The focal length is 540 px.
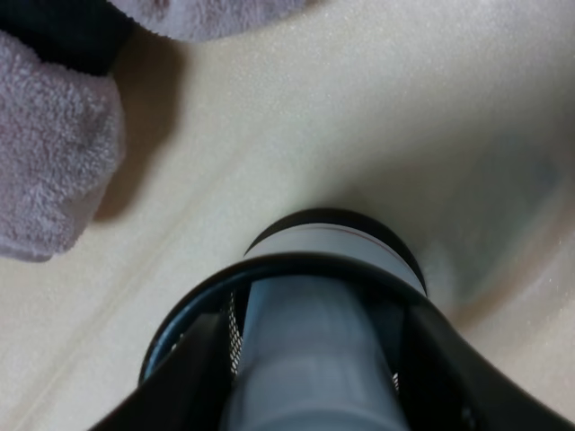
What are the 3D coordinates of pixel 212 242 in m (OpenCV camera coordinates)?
(-0.032, 0.013, 0.239)

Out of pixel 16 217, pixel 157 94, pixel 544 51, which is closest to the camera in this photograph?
pixel 16 217

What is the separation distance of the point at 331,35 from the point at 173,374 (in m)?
0.16

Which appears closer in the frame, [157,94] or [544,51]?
[544,51]

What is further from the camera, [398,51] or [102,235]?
[102,235]

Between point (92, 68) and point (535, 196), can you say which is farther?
point (535, 196)

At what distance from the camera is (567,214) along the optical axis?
0.22 m

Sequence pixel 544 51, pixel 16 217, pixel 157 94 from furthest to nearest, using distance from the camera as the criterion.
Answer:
pixel 157 94 > pixel 544 51 > pixel 16 217

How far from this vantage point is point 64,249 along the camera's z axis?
0.21 m

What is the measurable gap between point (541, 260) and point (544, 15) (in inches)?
3.74

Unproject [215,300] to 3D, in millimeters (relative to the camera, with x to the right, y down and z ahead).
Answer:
(-18, 22, 137)

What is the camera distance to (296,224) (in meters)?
0.22

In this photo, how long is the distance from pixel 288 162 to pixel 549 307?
12.2 centimetres

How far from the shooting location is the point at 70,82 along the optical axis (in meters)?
0.17

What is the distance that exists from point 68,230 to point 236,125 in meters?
0.08

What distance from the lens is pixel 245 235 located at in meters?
0.24

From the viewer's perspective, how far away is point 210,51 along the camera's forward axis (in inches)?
8.80

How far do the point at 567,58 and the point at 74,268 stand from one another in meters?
0.22

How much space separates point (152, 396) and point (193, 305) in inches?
2.17

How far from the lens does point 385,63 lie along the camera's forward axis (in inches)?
8.53

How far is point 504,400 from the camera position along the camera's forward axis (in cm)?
7.8

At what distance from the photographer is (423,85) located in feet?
0.71

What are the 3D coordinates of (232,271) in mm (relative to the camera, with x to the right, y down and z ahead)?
(-13, 15, 136)
